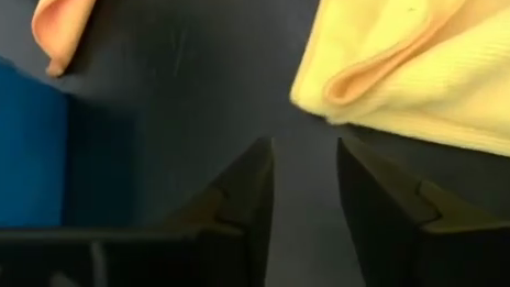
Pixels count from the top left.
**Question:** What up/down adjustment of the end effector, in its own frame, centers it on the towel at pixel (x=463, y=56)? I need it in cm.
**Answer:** About 1.8 cm up.

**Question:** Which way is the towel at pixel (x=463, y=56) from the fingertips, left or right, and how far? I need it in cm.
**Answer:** Close to 7.1 cm right.

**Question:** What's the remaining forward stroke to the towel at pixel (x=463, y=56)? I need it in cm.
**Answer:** It's 5.2 cm.

